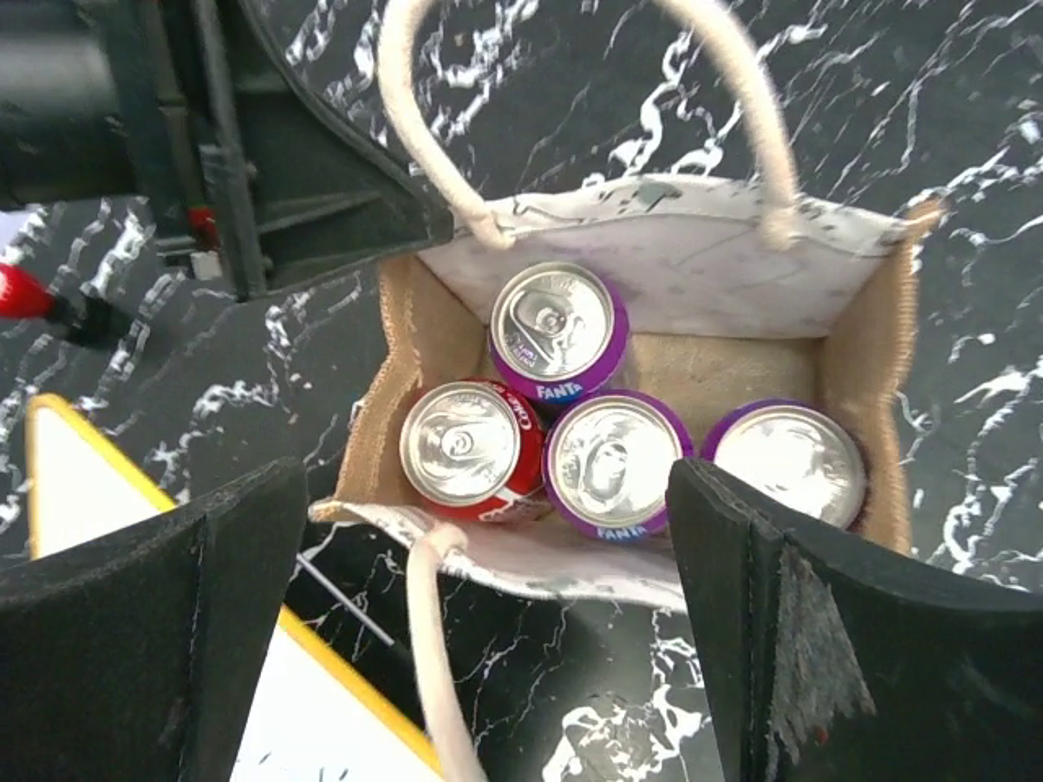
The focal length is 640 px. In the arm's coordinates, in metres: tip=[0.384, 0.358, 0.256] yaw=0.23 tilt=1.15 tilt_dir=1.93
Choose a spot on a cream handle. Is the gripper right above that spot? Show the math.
Cream handle: pixel (729, 44)
Where the gripper would land: (572, 509)
Error right in the image: about 0.065 m
Error up in the image: about 0.118 m
Image right, in the arm's axes = (cos(yaw), sin(yaw)) = (cos(0.23), sin(0.23)) = (0.974, 0.228)
Image up, in the arm's axes = (-sin(yaw), cos(yaw)) = (-0.228, 0.974)
Move = error right * image right + error up * image up = 0.065 * (0.974, 0.228) + 0.118 * (-0.228, 0.974) = (0.036, 0.130) m
New position = tip + move = (0.384, 0.358) + (0.036, 0.130) = (0.420, 0.488) m
Distance to move = sqrt(0.036^2 + 0.130^2) = 0.135 m
Lined up (within 0.02 m)? 0.135 >= 0.02, so no
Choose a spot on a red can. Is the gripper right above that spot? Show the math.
Red can: pixel (473, 432)
Where the gripper would land: (572, 509)
Error right in the image: about -0.041 m
Error up in the image: about 0.033 m
Image right, in the arm's axes = (cos(yaw), sin(yaw)) = (cos(0.23), sin(0.23)) = (0.974, 0.228)
Image up, in the arm's axes = (-sin(yaw), cos(yaw)) = (-0.228, 0.974)
Move = error right * image right + error up * image up = -0.041 * (0.974, 0.228) + 0.033 * (-0.228, 0.974) = (-0.047, 0.023) m
New position = tip + move = (0.384, 0.358) + (-0.047, 0.023) = (0.337, 0.381) m
Distance to move = sqrt((-0.047)^2 + 0.023^2) = 0.052 m
Lined up (within 0.02 m)? 0.052 >= 0.02, so no
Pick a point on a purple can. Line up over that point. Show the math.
Purple can: pixel (613, 448)
Where the gripper would land: (572, 509)
Error right in the image: about 0.017 m
Error up in the image: about 0.024 m
Image right, in the arm's axes = (cos(yaw), sin(yaw)) = (cos(0.23), sin(0.23)) = (0.974, 0.228)
Image up, in the arm's axes = (-sin(yaw), cos(yaw)) = (-0.228, 0.974)
Move = error right * image right + error up * image up = 0.017 * (0.974, 0.228) + 0.024 * (-0.228, 0.974) = (0.011, 0.027) m
New position = tip + move = (0.384, 0.358) + (0.011, 0.027) = (0.395, 0.385) m
Distance to move = sqrt(0.011^2 + 0.027^2) = 0.029 m
Lined up to begin with (within 0.02 m)? 0.029 >= 0.02, so no
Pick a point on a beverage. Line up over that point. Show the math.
Beverage: pixel (779, 447)
Where the gripper would land: (572, 509)
Error right in the image: about 0.081 m
Error up in the image: about 0.021 m
Image right, in the arm's axes = (cos(yaw), sin(yaw)) = (cos(0.23), sin(0.23)) = (0.974, 0.228)
Image up, in the arm's axes = (-sin(yaw), cos(yaw)) = (-0.228, 0.974)
Move = error right * image right + error up * image up = 0.081 * (0.974, 0.228) + 0.021 * (-0.228, 0.974) = (0.074, 0.039) m
New position = tip + move = (0.384, 0.358) + (0.074, 0.039) = (0.458, 0.397) m
Distance to move = sqrt(0.074^2 + 0.039^2) = 0.084 m
Lined up to begin with (within 0.02 m)? 0.084 >= 0.02, so no
